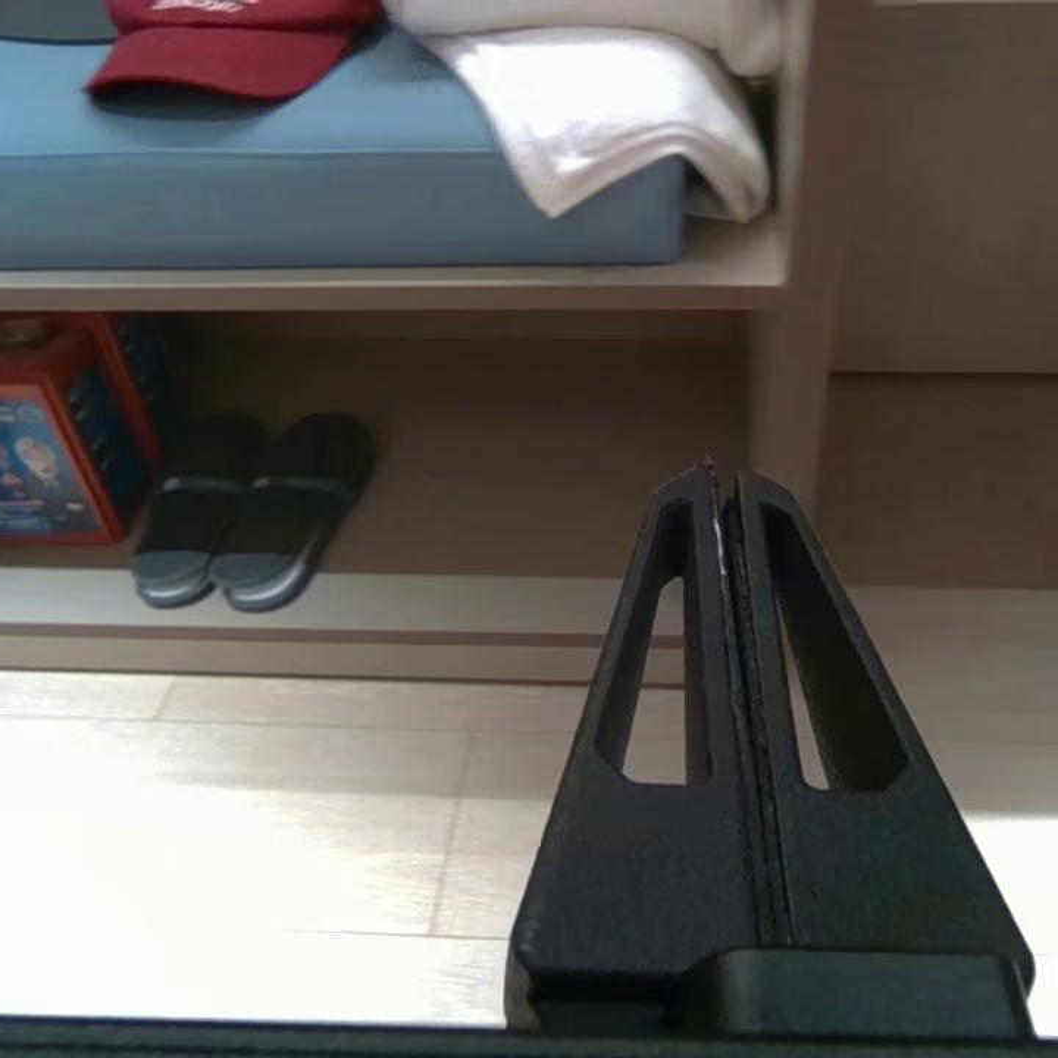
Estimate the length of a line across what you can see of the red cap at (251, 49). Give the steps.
True size ≈ 15.5 cm
Edges: (112, 49), (346, 49)
Apparent size = 346 - 112 = 234 px
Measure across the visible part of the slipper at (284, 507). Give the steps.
True size ≈ 10.1 cm
Edges: (251, 488), (333, 535)
Apparent size = sqrt((333 - 251)^2 + (535 - 488)^2) = 95 px
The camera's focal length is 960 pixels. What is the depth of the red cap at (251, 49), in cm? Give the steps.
Distance from the camera = focal length * true size / apparent size = 960 * 15.5 / 234 = 63.6 cm
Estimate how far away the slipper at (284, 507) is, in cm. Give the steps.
Distance from the camera = focal length * true size / apparent size = 960 * 10.1 / 95 = 102.1 cm
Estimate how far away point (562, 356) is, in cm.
119.6
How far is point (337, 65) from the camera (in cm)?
68.1
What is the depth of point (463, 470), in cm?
105.3
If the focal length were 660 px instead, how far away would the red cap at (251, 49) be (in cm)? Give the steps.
Distance from the camera = focal length * true size / apparent size = 660 * 15.5 / 234 = 43.7 cm
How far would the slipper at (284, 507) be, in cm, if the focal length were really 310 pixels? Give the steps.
Distance from the camera = focal length * true size / apparent size = 310 * 10.1 / 95 = 33.0 cm
